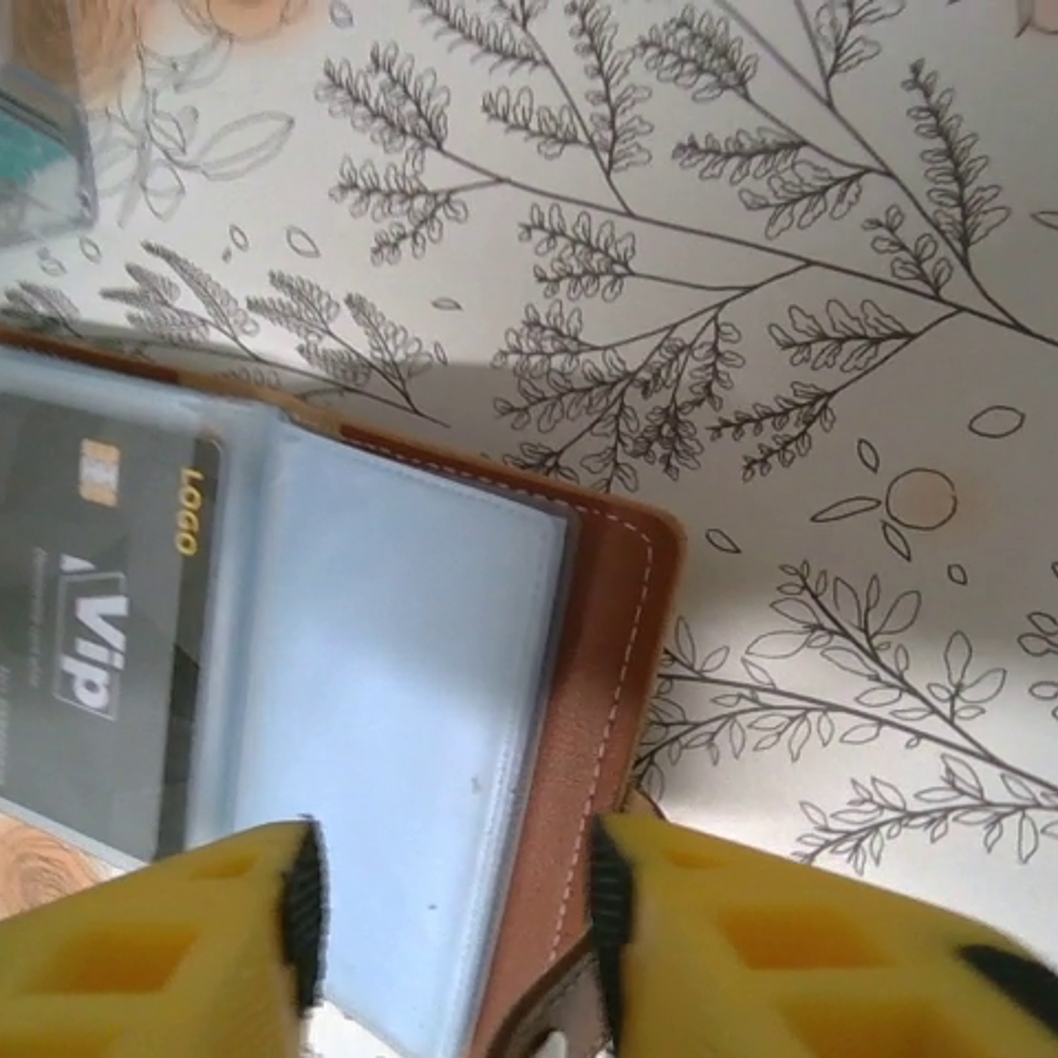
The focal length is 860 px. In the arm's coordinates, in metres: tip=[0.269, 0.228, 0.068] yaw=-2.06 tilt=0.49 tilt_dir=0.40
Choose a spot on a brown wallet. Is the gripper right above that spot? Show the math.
Brown wallet: at (629, 552)
Going straight down, the gripper lands at: (541, 750)
Error right in the image ≈ 0.010 m
Error up in the image ≈ 0.027 m
Image right, in the arm's axes = (cos(yaw), sin(yaw)) = (cos(-2.06), sin(-2.06)) = (-0.470, -0.883)
Image up, in the arm's axes = (-sin(yaw), cos(yaw)) = (0.883, -0.470)
Move = error right × image right + error up × image up = 0.010 × (-0.470, -0.883) + 0.027 × (0.883, -0.470) = (0.019, -0.022) m
Target = tip + move = (0.269, 0.228) + (0.019, -0.022) = (0.288, 0.206) m
Distance to move = √(0.019² + (-0.022)²) = 0.029 m
Lined up (within 0.02 m)? 0.029 ≥ 0.02, so no
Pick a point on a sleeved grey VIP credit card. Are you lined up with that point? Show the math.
Sleeved grey VIP credit card: at (100, 497)
Going straight down, the gripper lands at: (541, 750)
Error right in the image ≈ -0.089 m
Error up in the image ≈ 0.033 m
Image right, in the arm's axes = (cos(yaw), sin(yaw)) = (cos(-2.06), sin(-2.06)) = (-0.470, -0.883)
Image up, in the arm's axes = (-sin(yaw), cos(yaw)) = (0.883, -0.470)
Move = error right × image right + error up × image up = -0.089 × (-0.470, -0.883) + 0.033 × (0.883, -0.470) = (0.071, 0.063) m
Target = tip + move = (0.269, 0.228) + (0.071, 0.063) = (0.340, 0.291) m
Distance to move = √(0.071² + 0.063²) = 0.095 m
Lined up (within 0.02 m)? 0.095 ≥ 0.02, so no
